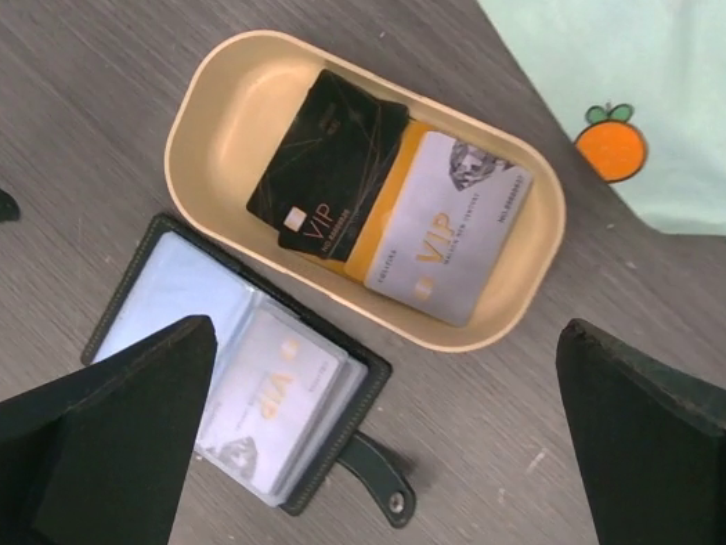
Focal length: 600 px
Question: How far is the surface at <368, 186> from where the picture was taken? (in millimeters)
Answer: Close to 304 millimeters.

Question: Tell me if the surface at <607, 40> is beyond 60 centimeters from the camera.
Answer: no

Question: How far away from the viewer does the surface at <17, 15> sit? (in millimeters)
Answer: About 358 millimeters.

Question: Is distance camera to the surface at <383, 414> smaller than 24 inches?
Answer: yes

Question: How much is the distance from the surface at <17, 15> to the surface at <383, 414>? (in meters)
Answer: Just about 0.316 meters.

